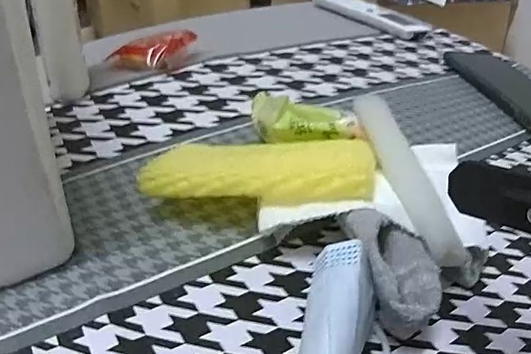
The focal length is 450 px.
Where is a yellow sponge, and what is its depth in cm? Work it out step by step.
Pixel: (321, 171)
Opposite edges: (137, 177), (374, 171)
Size in pixels = √((374 - 137)² + (177 - 171)²) = 237 px
True size ≈ 11.5 cm
Distance = focal length · true size / size in pixels = 450 · 11.5 / 237 = 21.8 cm
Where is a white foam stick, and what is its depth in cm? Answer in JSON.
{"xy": [402, 168], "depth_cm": 20.4}
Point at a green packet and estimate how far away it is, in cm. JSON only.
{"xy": [281, 119], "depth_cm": 24.4}
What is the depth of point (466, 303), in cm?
18.5
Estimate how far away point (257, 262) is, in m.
0.207
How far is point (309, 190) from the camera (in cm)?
19.5
